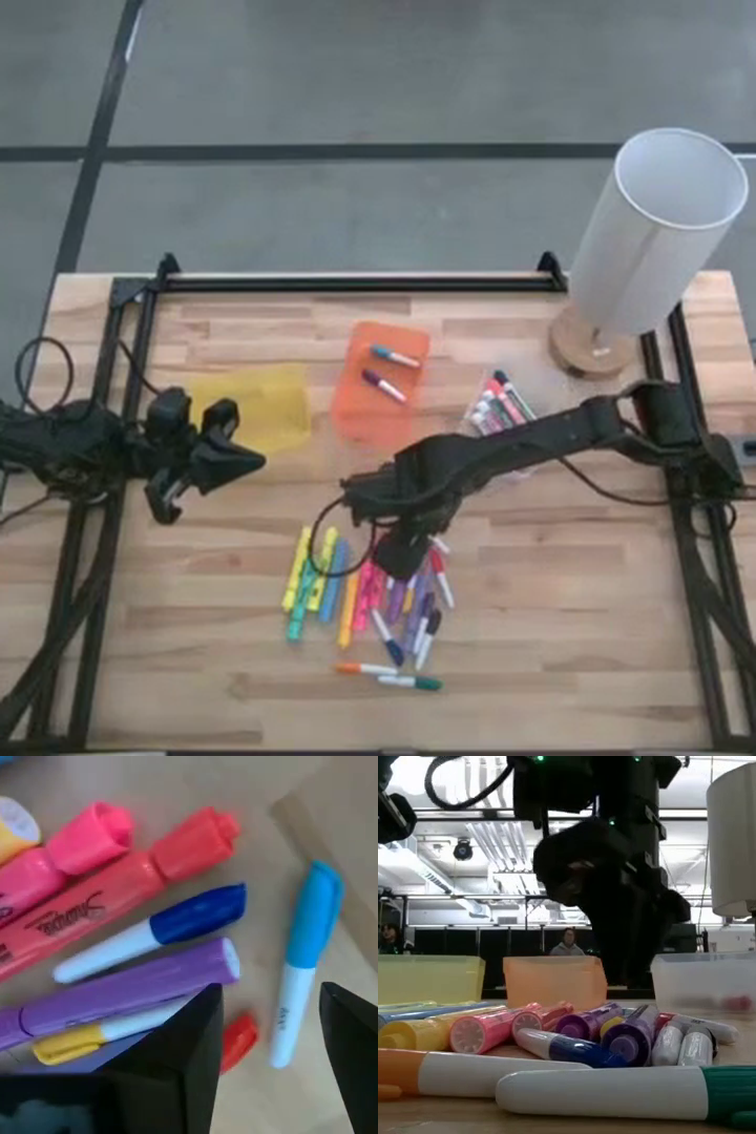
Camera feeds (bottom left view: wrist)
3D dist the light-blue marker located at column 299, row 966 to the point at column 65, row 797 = 105 millimetres
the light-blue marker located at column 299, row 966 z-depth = 124 millimetres
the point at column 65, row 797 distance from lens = 131 millimetres
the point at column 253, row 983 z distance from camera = 140 millimetres
